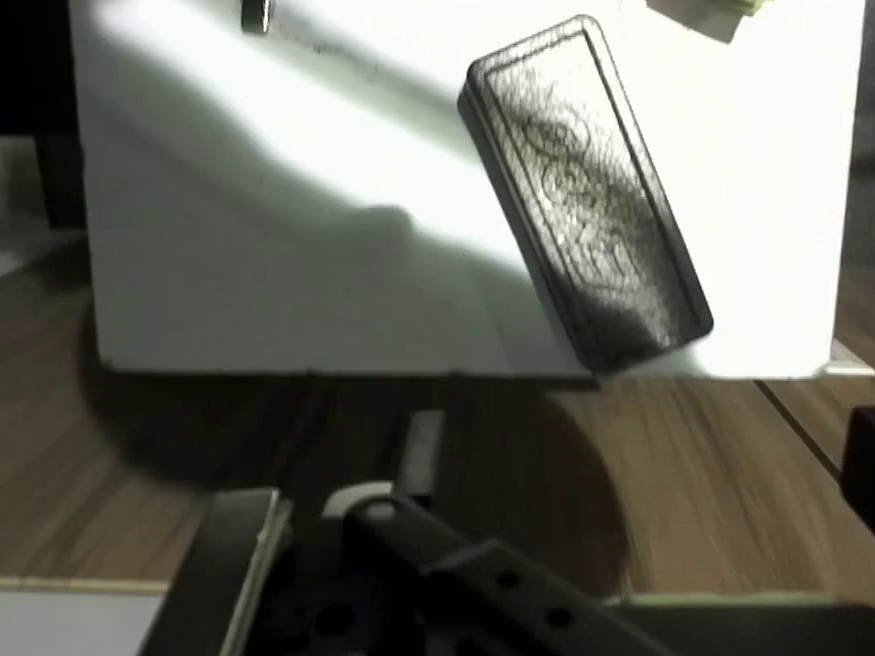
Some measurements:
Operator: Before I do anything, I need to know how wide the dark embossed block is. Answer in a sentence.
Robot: In reality, the dark embossed block is 59 mm wide.
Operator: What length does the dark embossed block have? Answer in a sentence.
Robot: Judging from the image, the dark embossed block is about 130 mm long.
